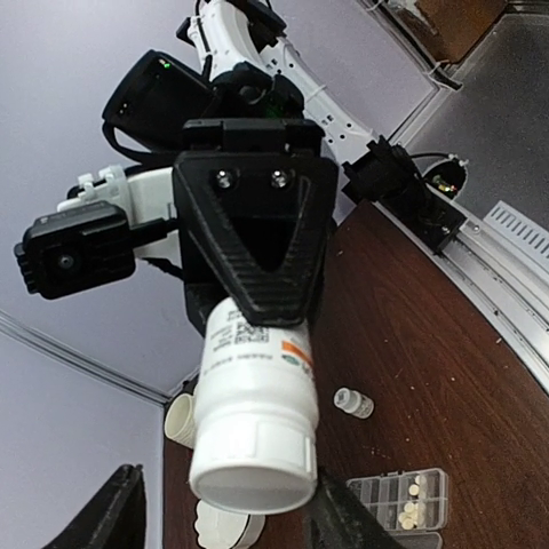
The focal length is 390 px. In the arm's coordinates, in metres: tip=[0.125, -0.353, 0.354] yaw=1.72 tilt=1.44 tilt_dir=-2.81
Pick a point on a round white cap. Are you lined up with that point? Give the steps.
Round white cap: at (254, 462)
Spot straight below the gripper: (533, 532)
Offset right in the picture ≈ 0.023 m (as if seen from straight overhead; perspective puts the point's pixel left of the landing spot)
Offset up in the picture ≈ -0.006 m (as if seen from straight overhead; perspective puts the point's pixel above the landing spot)
Picture right, in the arm's axes = (cos(yaw), sin(yaw)) = (cos(1.72), sin(1.72)) = (-0.149, 0.989)
Picture up, in the arm's axes = (-sin(yaw), cos(yaw)) = (-0.989, -0.149)
Move = offset right · picture right + offset up · picture up = 0.023 · (-0.149, 0.989) + (-0.006) · (-0.989, -0.149) = (0.003, 0.024) m
Goal = tip + move = (0.125, -0.353) + (0.003, 0.024) = (0.128, -0.329) m
Length of the move = √(0.003² + 0.024²) = 0.024 m
Lined up (within 0.02 m)? 0.024 ≥ 0.02, so no
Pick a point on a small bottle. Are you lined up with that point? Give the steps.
Small bottle: at (353, 403)
Spot straight below the gripper: (533, 532)
Offset right in the picture ≈ -0.129 m
Offset up in the picture ≈ 0.223 m
Picture right, in the arm's axes = (cos(yaw), sin(yaw)) = (cos(1.72), sin(1.72)) = (-0.149, 0.989)
Picture up, in the arm's axes = (-sin(yaw), cos(yaw)) = (-0.989, -0.149)
Move = offset right · picture right + offset up · picture up = -0.129 · (-0.149, 0.989) + 0.223 · (-0.989, -0.149) = (-0.201, -0.161) m
Goal = tip + move = (0.125, -0.353) + (-0.201, -0.161) = (-0.076, -0.514) m
Length of the move = √((-0.201)² + (-0.161)²) = 0.258 m
Lined up (within 0.02 m)? 0.258 ≥ 0.02, so no
